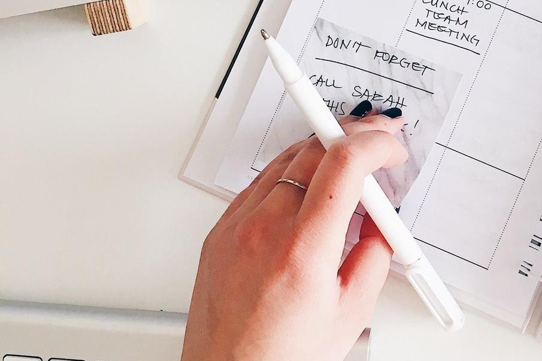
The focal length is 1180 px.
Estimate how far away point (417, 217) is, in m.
0.512
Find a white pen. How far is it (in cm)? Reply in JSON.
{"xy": [371, 193], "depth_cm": 47.8}
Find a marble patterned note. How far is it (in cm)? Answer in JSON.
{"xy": [377, 84], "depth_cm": 51.3}
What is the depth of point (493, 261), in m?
0.510
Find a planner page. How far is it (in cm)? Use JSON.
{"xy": [477, 13], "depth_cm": 51.0}
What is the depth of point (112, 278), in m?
0.517
